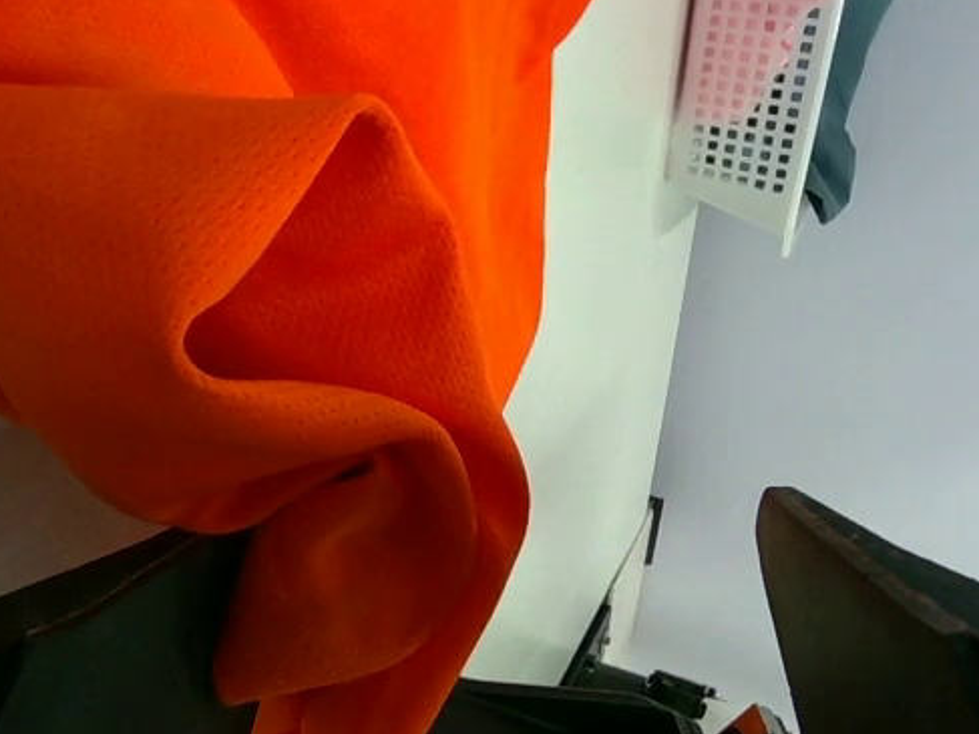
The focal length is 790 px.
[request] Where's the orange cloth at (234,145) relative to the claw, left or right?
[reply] left
